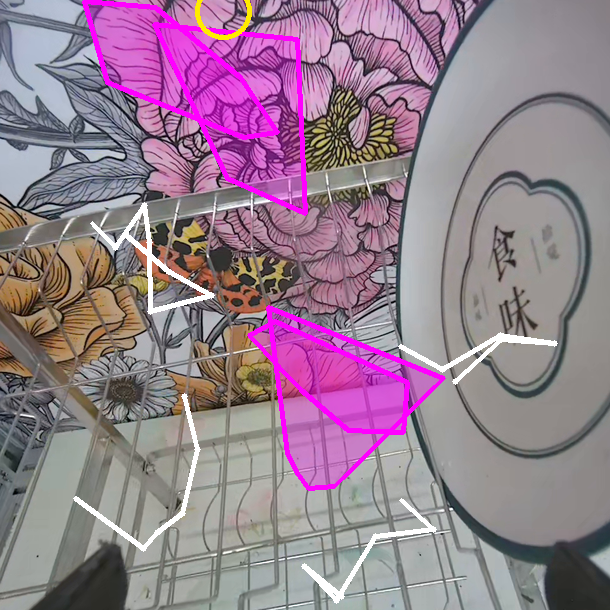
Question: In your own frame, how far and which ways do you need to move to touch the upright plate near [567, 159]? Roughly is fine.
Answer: Right: 7 cm, up: 7 cm, forward: 7 cm.

